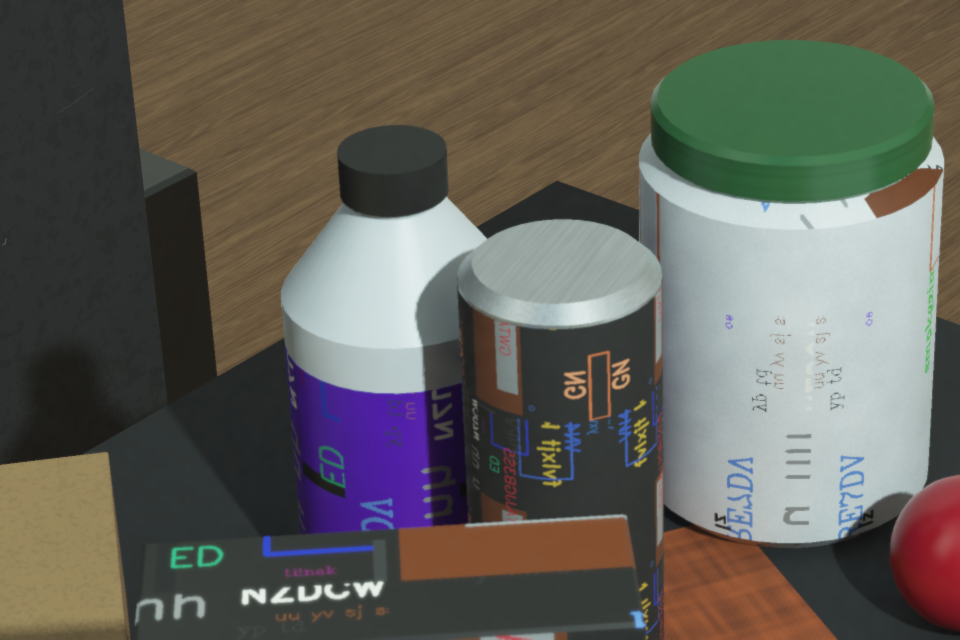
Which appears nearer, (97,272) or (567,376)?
(567,376)

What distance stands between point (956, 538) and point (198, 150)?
7.961 feet

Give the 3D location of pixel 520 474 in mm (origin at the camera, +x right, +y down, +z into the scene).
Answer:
(11, 40, 715)

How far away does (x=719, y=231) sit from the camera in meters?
0.774

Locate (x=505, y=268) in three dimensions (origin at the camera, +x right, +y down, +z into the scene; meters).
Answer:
(0.007, -0.013, 0.708)

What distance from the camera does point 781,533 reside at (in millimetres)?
818

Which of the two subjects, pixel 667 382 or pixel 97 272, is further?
pixel 97 272

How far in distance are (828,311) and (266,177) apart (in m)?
2.319

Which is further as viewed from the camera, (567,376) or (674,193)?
(674,193)

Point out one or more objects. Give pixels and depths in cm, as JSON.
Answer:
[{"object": "jar", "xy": [794, 287], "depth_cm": 77.6}]

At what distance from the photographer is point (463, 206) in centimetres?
299.1

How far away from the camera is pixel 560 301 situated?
27.25 inches

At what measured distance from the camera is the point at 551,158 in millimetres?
3082

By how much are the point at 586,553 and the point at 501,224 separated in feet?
1.616

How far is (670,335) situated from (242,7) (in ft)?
8.945

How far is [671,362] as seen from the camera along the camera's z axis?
31.89 inches

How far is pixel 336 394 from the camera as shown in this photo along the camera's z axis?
0.757 meters

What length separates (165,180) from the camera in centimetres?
213.3
